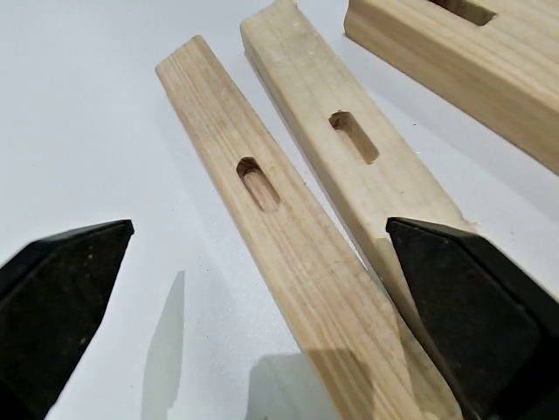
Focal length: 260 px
From the lens, the point at [408, 249] is about 83mm away.
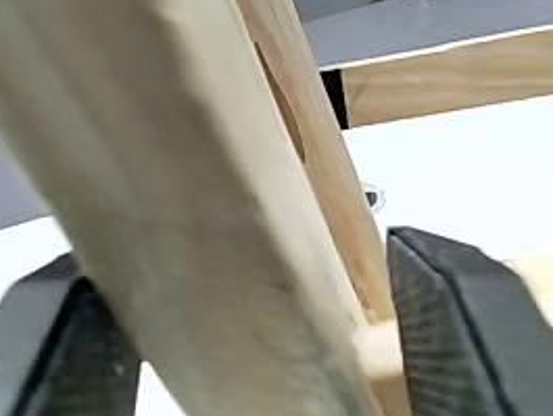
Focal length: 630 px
From the lens, the point at [163, 220] is about 69mm away.
